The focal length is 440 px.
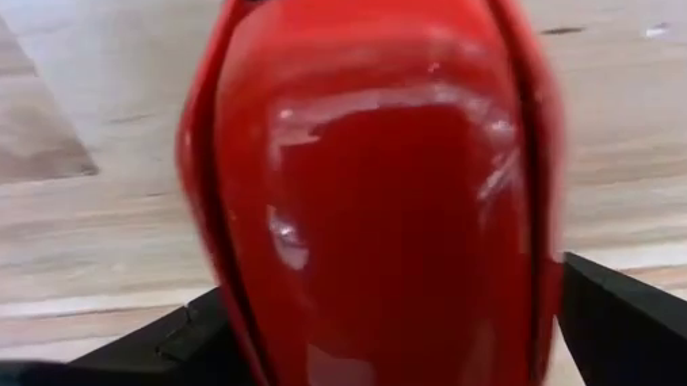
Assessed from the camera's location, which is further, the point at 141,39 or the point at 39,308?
the point at 39,308

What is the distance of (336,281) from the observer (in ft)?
0.204

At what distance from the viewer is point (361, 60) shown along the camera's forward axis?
0.054 meters

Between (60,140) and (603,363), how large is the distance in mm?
111

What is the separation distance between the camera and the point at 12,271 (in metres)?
0.113

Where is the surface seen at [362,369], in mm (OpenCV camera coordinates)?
(3, 28, 69)

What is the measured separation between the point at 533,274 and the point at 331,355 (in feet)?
0.113

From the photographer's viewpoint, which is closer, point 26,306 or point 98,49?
point 98,49

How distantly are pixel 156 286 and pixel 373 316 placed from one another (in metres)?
0.073

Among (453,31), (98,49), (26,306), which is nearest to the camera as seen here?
(453,31)

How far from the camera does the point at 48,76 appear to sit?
0.078 metres

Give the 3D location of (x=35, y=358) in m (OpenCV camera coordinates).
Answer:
(-0.093, 0.050, 0.140)

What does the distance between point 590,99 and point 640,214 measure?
0.036 m

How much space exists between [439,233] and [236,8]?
1.76 inches

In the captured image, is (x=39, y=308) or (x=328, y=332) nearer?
(x=328, y=332)

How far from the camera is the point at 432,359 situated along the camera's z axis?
6.8cm

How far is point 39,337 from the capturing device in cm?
13.2

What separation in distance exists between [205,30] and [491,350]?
68 millimetres

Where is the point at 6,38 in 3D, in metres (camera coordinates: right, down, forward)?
(-0.053, -0.025, 0.074)

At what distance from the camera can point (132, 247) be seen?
0.345 ft

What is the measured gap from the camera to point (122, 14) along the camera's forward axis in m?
0.071

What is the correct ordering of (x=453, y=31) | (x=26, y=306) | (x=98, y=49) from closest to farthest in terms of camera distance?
(x=453, y=31)
(x=98, y=49)
(x=26, y=306)

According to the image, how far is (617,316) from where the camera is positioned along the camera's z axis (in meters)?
0.074
